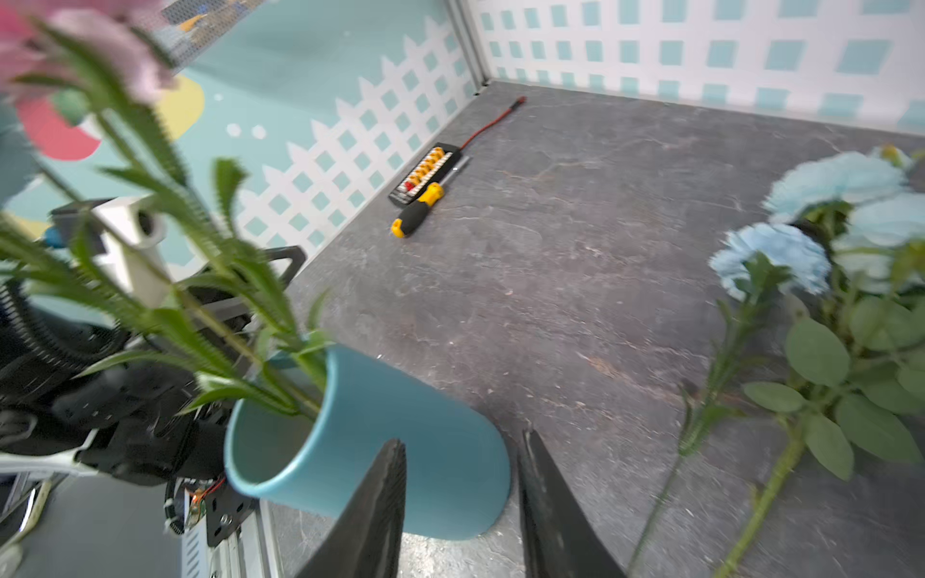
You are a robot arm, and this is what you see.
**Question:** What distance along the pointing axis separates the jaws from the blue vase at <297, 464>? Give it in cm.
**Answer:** 2.6 cm

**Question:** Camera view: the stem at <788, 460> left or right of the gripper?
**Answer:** right

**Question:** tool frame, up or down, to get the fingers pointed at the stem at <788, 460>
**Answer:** down

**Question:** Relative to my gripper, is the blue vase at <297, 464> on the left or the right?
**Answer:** left

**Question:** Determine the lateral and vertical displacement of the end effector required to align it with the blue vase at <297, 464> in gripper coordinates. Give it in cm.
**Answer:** 6.7 cm left, then 3.7 cm down

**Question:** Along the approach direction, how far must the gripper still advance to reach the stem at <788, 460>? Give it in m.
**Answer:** 0.081 m

